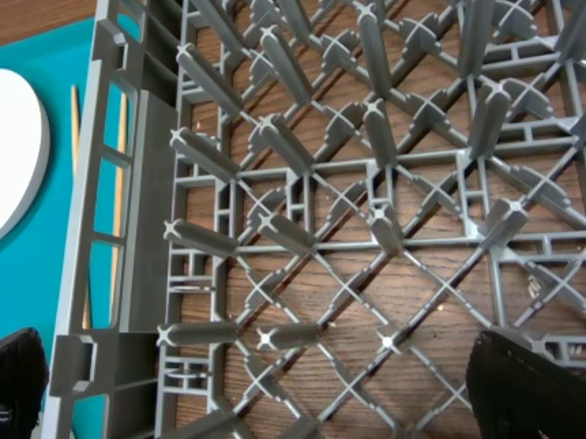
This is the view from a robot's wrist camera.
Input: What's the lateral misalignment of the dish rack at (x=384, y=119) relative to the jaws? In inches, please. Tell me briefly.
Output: Roughly 2.4 inches right.
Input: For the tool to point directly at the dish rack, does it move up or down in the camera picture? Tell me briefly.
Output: Should be up.
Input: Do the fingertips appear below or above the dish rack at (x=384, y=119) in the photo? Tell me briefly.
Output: In the photo, the fingertips are below the dish rack at (x=384, y=119).
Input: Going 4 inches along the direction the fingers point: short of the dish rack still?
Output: yes
